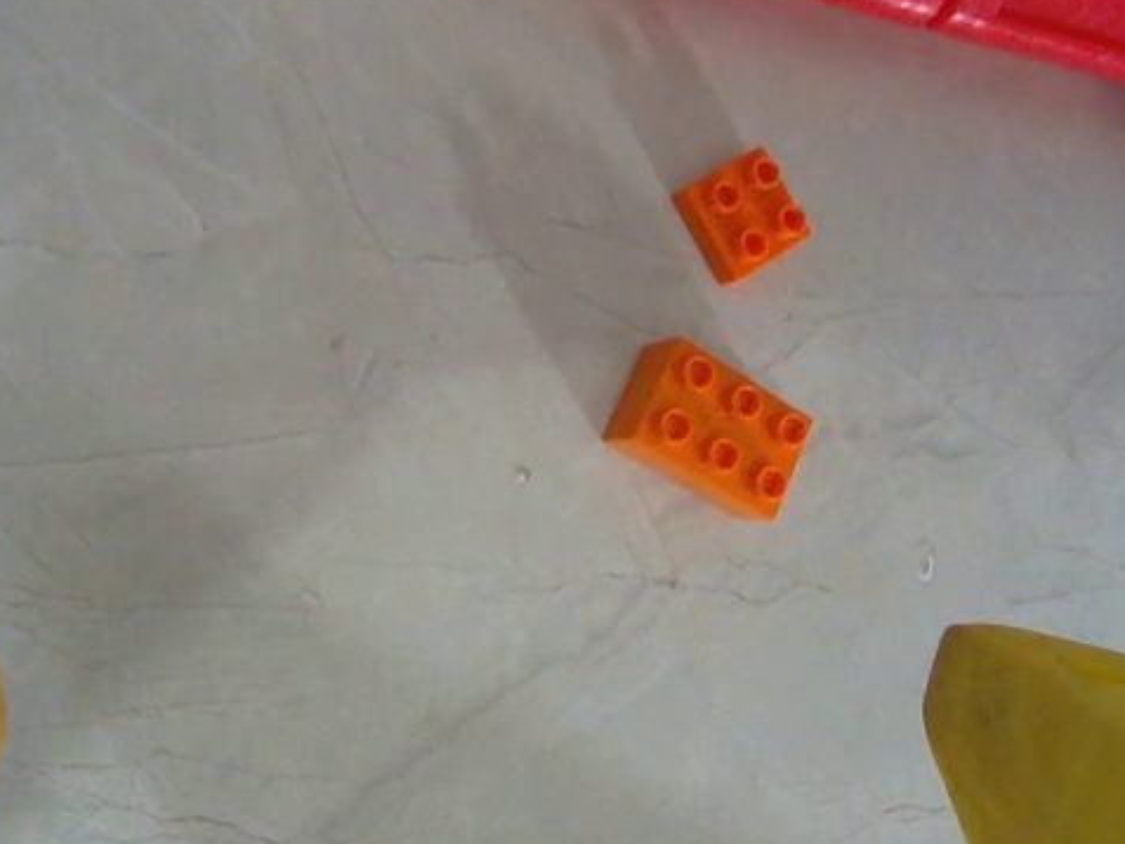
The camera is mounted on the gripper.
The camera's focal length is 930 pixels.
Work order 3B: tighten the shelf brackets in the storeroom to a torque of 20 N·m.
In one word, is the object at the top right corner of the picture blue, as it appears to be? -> Red
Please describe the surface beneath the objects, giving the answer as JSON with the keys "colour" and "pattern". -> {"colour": "pale grey", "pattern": "marble-like veins"}
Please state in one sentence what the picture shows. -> Two orange toy building bricks rest on a pale grey, veined surface, with part of a red object at the top right and a yellow gripper finger at the lower right.
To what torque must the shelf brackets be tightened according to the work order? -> The shelf brackets must be tightened to 20 N·m.
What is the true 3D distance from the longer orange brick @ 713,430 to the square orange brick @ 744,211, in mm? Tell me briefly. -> approx 68 mm
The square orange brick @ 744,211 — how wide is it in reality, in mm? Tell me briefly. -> Around 33 mm, I'd say.
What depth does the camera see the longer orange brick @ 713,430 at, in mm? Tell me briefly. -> It's roughly 248 mm from the lens.
